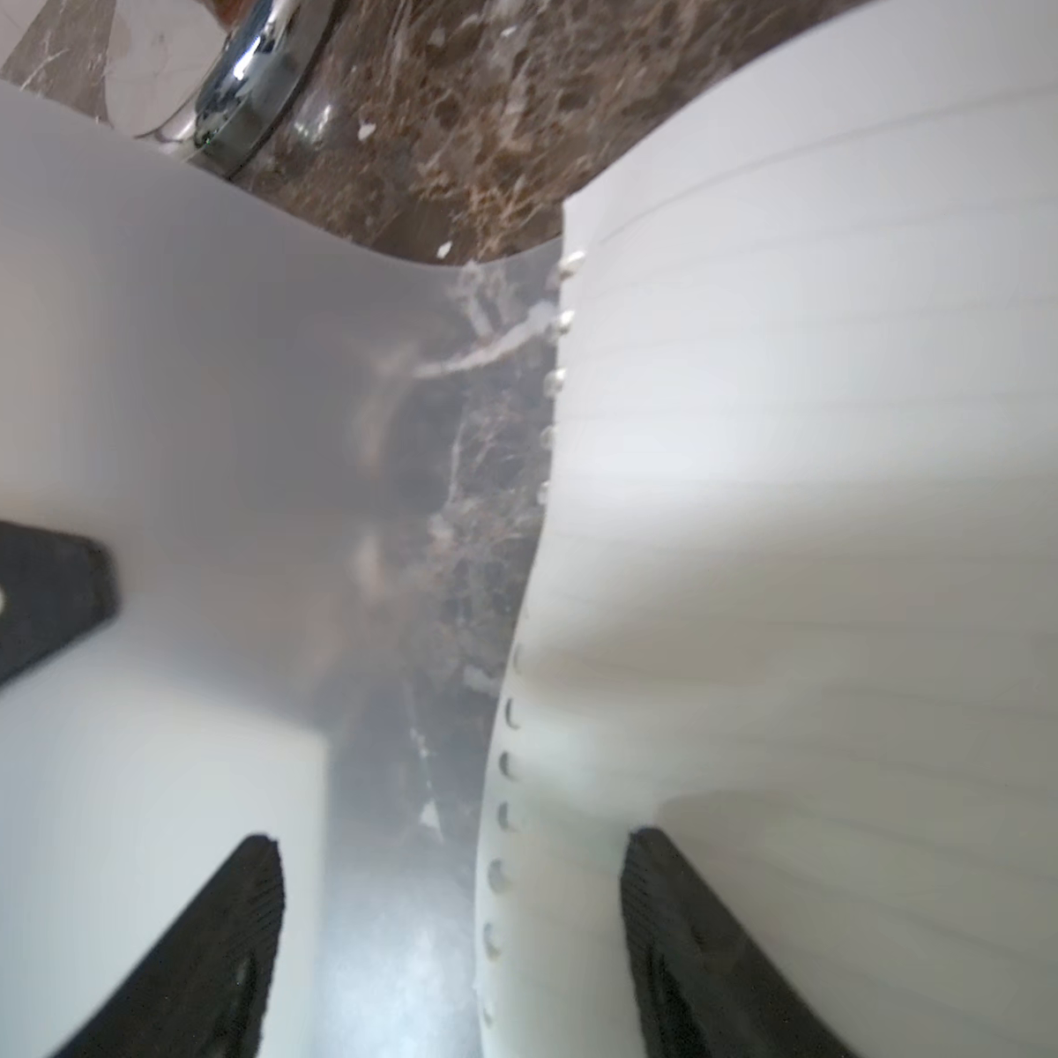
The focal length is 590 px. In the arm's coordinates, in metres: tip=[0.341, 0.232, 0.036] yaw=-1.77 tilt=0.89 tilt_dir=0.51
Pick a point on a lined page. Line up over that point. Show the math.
Lined page: pixel (910, 637)
Going straight down, the gripper lands at: (533, 826)
Gap right in the picture: about 0.061 m
Gap up in the picture: about 0.034 m
Picture right, in the arm's axes = (cos(yaw), sin(yaw)) = (cos(-1.77), sin(-1.77)) = (-0.198, -0.980)
Picture up, in the arm's axes = (-sin(yaw), cos(yaw)) = (0.980, -0.198)
Move = gap right * picture right + gap up * picture up = 0.061 * (-0.198, -0.980) + 0.034 * (0.980, -0.198) = (0.021, -0.067) m
New position = tip + move = (0.341, 0.232) + (0.021, -0.067) = (0.362, 0.165) m
Length of the move = sqrt(0.021^2 + (-0.067)^2) = 0.070 m
Lined up to begin with (within 0.02 m)? 0.070 >= 0.02, so no
